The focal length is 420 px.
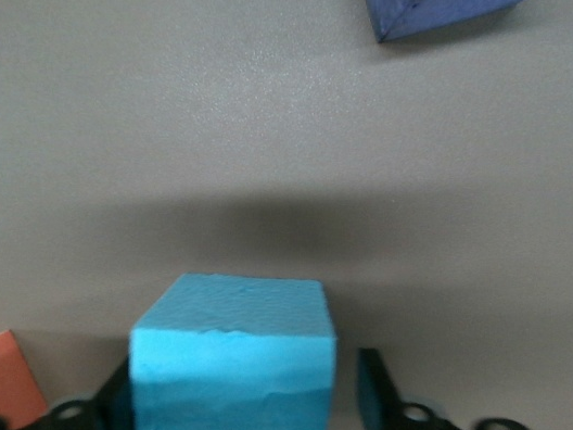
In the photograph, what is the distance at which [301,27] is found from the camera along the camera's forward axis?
6.53 inches

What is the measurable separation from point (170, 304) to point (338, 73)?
0.358ft

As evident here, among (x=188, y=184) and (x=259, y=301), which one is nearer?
(x=259, y=301)

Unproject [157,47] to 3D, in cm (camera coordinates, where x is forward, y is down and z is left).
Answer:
(16.7, -6.8, 5.2)

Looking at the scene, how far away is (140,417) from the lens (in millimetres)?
125

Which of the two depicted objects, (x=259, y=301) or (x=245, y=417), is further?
(x=259, y=301)

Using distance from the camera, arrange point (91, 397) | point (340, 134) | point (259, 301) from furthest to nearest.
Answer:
point (340, 134), point (259, 301), point (91, 397)

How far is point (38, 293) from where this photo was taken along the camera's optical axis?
0.594ft

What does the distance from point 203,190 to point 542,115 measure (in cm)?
14.3

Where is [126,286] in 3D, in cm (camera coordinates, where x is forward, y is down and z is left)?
(18.1, 3.1, 6.9)

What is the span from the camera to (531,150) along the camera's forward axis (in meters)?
0.173

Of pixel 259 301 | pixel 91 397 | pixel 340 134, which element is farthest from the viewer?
pixel 340 134

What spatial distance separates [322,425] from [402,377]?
0.075 meters

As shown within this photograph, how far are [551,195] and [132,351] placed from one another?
6.77 inches

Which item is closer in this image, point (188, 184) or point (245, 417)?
point (245, 417)

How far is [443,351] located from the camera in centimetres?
18.6

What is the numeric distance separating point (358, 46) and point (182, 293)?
0.118 meters

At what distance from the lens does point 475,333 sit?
7.27 inches

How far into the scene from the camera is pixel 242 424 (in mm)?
125

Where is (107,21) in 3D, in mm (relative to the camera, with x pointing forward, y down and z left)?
(165, -78, 72)

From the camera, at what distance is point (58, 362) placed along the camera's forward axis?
18.5 cm

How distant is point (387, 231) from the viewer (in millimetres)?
178

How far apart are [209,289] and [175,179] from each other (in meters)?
0.048
